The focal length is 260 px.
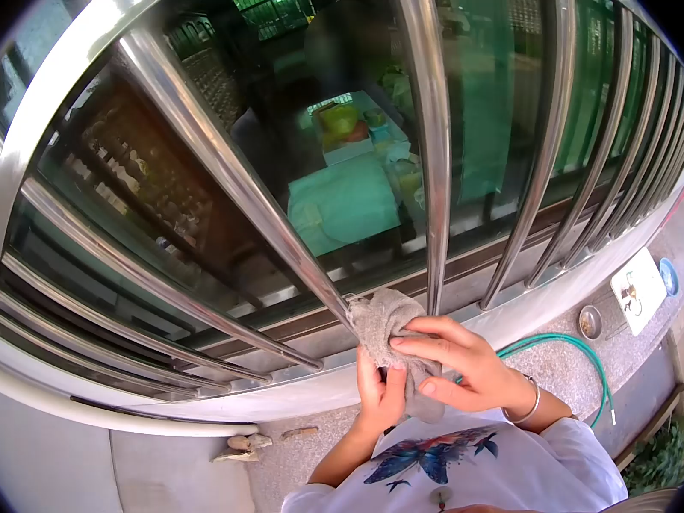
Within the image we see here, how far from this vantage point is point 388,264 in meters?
0.633

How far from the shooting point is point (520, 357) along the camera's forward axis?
1.193 m

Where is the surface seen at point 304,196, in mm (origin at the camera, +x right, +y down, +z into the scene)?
(-174, -279, 1202)

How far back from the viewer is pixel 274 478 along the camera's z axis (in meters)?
1.218

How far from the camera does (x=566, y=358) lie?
1069 mm

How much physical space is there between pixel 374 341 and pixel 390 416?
0.107m

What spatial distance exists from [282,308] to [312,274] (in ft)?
1.526

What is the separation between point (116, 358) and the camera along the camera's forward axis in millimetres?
540

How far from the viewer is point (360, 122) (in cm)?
192.4

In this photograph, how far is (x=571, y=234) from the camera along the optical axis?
1.654 feet

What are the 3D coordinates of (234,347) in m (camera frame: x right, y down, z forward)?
(-0.278, 0.231, 0.611)

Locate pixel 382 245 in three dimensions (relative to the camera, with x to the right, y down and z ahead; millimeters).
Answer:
(96, -27, 633)

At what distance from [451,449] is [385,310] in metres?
0.215

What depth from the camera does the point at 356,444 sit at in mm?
278

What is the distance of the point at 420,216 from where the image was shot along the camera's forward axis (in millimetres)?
1031
